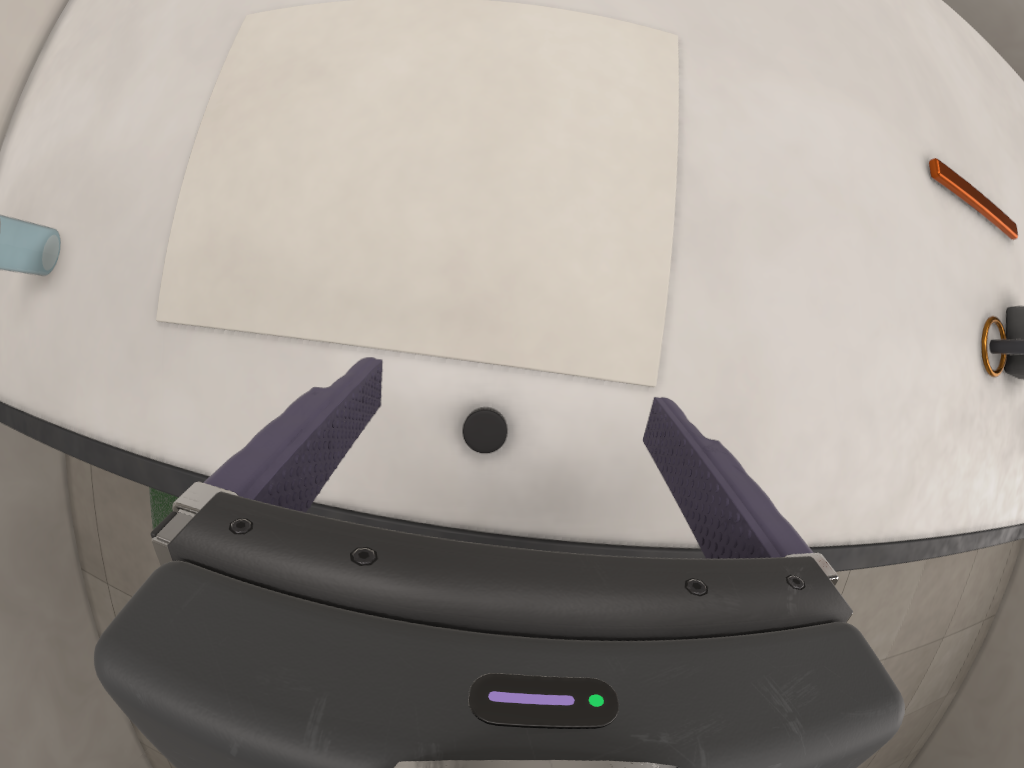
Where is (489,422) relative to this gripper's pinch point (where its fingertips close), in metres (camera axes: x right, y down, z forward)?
(-0.019, 0.020, 0.121)

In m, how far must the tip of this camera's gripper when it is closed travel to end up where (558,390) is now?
0.141

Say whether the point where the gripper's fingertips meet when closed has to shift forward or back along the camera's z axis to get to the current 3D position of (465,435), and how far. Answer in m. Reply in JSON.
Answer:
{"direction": "forward", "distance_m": 0.121}

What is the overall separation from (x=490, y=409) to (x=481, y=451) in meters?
0.032

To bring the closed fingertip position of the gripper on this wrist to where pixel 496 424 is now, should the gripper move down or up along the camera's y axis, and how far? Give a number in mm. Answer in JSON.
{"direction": "down", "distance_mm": 22}

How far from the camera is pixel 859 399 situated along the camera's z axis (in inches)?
13.92

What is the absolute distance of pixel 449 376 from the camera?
1.121 ft

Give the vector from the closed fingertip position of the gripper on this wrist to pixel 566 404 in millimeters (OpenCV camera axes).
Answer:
(40, 8, 137)

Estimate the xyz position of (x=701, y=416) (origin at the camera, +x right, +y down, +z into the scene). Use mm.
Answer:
(159, 27, 349)

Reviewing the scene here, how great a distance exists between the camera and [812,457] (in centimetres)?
35.5

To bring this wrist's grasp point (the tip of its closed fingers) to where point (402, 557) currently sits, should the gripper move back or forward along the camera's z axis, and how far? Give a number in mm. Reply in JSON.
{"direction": "back", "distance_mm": 139}

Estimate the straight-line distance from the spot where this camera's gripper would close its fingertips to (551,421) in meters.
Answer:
0.142

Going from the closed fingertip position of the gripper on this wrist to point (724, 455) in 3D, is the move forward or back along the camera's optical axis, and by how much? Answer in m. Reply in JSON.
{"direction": "back", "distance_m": 0.058}

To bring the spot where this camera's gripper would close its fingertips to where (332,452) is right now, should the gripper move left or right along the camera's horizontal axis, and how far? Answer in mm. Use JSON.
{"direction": "left", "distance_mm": 64}

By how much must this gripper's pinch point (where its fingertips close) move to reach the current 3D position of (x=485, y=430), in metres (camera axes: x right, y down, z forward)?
(-0.022, 0.026, 0.121)

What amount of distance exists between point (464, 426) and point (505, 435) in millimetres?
31

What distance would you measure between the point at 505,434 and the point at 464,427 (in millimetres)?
31

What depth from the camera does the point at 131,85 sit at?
308 mm

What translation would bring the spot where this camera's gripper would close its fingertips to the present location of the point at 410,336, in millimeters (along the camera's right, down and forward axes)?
(-80, -45, 127)

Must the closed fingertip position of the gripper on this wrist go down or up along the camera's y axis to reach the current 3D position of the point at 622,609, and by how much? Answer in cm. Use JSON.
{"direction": "down", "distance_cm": 2.8}
